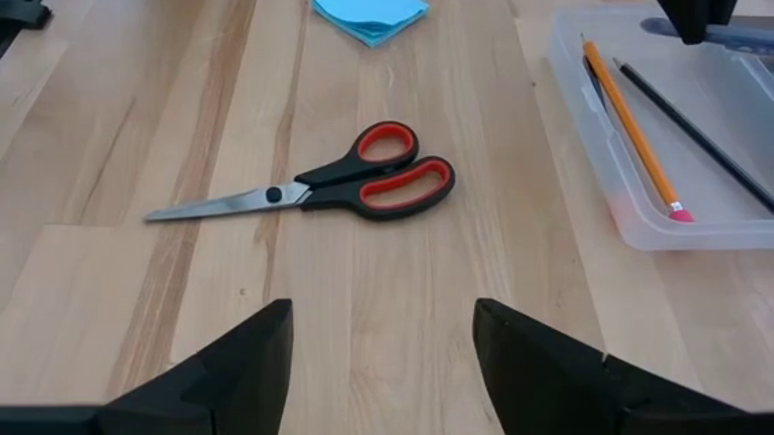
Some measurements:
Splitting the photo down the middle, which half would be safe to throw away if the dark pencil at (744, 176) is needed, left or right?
left
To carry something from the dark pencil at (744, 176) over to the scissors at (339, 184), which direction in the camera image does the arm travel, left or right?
left
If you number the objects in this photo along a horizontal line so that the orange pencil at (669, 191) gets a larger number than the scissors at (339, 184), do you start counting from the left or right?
left
